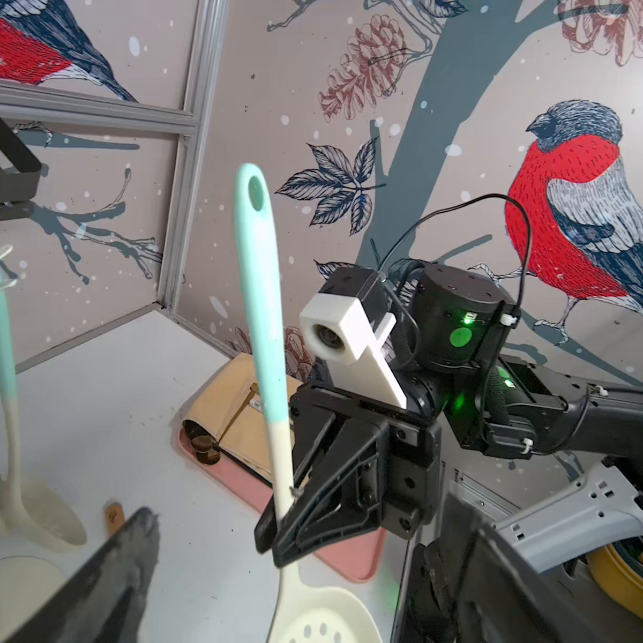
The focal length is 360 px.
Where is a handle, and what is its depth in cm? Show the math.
Position in the image: (266, 358)
Edges: (247, 164), (288, 508)
Apparent size = sqrt((288 - 247)^2 + (508 - 164)^2) = 346 px
Actual size: about 15.5 cm
Depth = focal length * actual size / apparent size = 360 * 15.5 / 346 = 16.1 cm
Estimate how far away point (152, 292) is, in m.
0.935
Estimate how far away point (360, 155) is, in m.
0.661
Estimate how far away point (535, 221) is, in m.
0.585
